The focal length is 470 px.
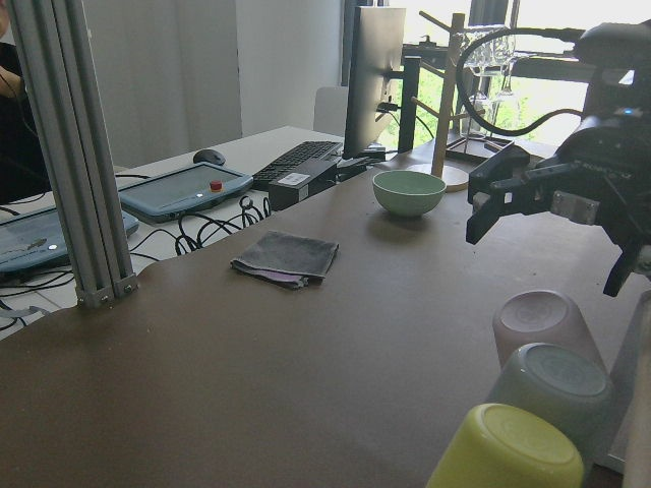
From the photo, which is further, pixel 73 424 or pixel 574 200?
pixel 73 424

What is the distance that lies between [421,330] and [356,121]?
2.065 ft

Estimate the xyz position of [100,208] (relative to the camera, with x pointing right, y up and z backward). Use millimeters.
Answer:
(-261, 44, -547)

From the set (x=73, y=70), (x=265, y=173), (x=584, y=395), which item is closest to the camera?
(x=584, y=395)

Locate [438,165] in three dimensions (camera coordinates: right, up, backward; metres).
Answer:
(0.248, 0.179, -1.040)

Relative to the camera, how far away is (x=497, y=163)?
36.0 cm

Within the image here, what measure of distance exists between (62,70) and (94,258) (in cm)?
21.1

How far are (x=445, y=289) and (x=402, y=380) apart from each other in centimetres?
19.5

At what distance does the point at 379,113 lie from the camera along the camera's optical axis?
1233 mm

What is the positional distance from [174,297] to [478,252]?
0.457 meters

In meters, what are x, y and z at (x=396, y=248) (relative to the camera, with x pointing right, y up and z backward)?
(0.111, -0.003, -0.748)

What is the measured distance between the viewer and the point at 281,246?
0.725m

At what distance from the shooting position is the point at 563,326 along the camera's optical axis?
310 millimetres

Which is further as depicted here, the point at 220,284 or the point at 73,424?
the point at 220,284

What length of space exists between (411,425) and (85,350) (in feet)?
1.159

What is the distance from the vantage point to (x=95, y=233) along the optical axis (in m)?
0.551

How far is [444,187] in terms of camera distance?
2.777 feet

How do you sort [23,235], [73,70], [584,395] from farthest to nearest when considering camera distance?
[23,235] > [73,70] > [584,395]

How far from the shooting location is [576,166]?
0.327 meters

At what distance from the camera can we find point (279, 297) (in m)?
0.616

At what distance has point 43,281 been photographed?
82.4 centimetres

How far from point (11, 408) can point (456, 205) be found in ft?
2.492

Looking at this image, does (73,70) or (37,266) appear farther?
(37,266)
